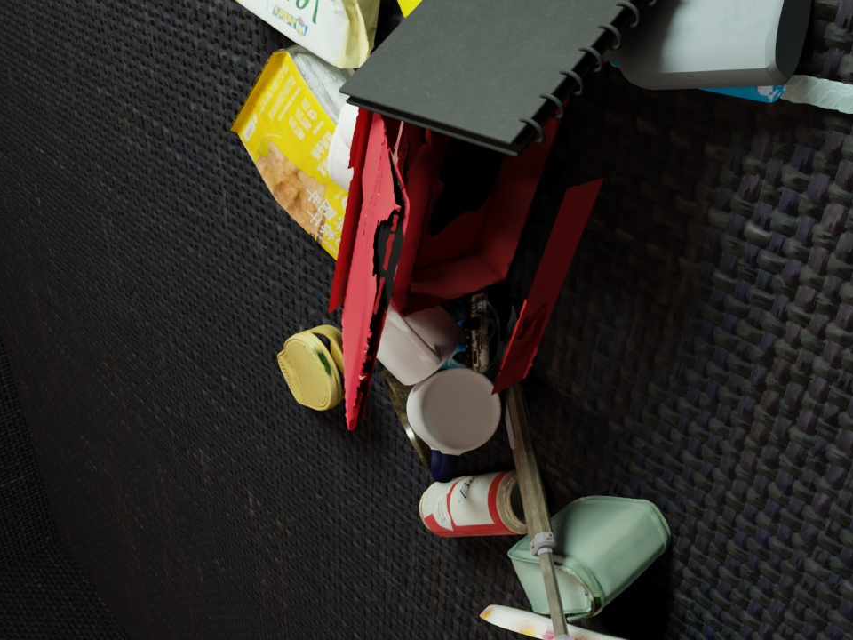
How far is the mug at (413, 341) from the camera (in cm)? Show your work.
Edges: (379, 341), (461, 340)
Actual size ~ 7.8 cm
Apparent size = sqrt((461 - 379)**2 + (341 - 340)**2) = 82 px
Focal length ~ 820 px
Distance from the camera = focal length * actual size / apparent size = 820 * 7.8 / 82 = 78.0 cm
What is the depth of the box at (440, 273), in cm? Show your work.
Edges: (361, 109), (361, 418)
Actual size ~ 24.1 cm
Apparent size = 418 - 109 = 309 px
Distance from the camera = focal length * actual size / apparent size = 820 * 24.1 / 309 = 64.0 cm
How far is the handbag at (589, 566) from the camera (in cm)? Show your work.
Edges: (528, 600), (656, 505)
Actual size ~ 14.7 cm
Apparent size = sqrt((656 - 528)**2 + (600 - 505)**2) = 159 px
Distance from the camera = focal length * actual size / apparent size = 820 * 14.7 / 159 = 75.8 cm
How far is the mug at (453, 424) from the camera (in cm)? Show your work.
Edges: (413, 385), (451, 476)
Actual size ~ 9.7 cm
Apparent size = sqrt((451 - 413)**2 + (476 - 385)**2) = 99 px
Distance from the camera = focal length * actual size / apparent size = 820 * 9.7 / 99 = 80.3 cm
